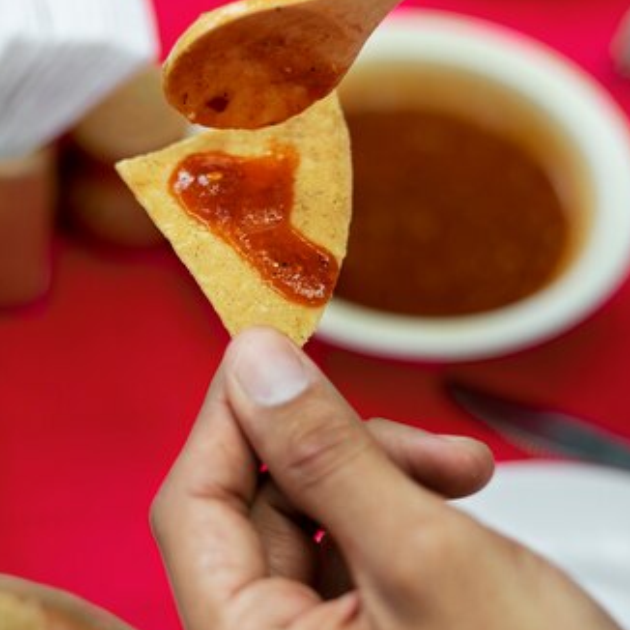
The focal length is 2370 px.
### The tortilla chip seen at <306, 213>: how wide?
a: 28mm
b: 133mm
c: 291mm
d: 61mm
d

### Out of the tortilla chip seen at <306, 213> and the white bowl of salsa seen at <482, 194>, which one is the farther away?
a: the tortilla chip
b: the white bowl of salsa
b

